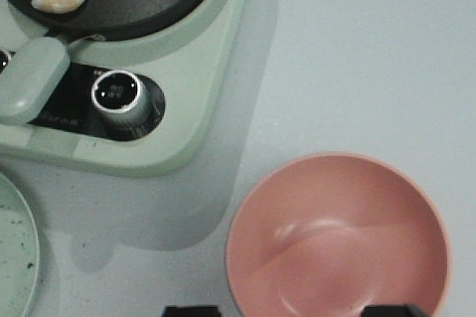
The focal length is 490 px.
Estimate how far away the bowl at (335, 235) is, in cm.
32.0
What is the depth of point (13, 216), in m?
0.36
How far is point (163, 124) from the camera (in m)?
0.33
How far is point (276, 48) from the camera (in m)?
0.41
